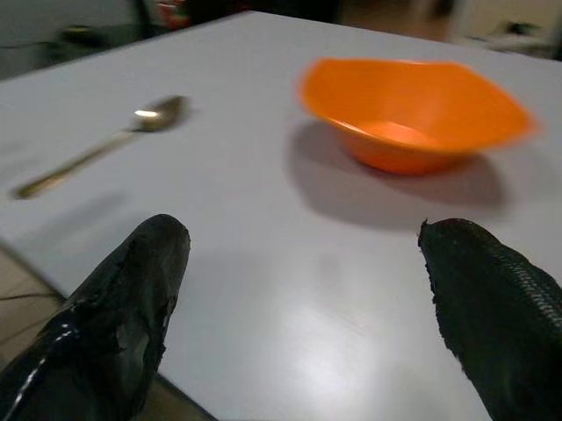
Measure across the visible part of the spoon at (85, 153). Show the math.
Real size ≈ 19.4 cm
Edge pixels: (13, 191), (185, 102)
Size in the image = √((185 − 13)² + (191 − 102)²) = 194 px
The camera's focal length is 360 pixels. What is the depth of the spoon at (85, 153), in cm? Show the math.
Distance from the camera = focal length × real size ÷ size in the image = 360 × 19.4 ÷ 194 = 36.0 cm
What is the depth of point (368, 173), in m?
0.326
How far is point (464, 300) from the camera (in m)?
0.079
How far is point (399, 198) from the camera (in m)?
0.298
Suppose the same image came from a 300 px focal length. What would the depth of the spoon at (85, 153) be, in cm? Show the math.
Distance from the camera = focal length × real size ÷ size in the image = 300 × 19.4 ÷ 194 = 30.0 cm
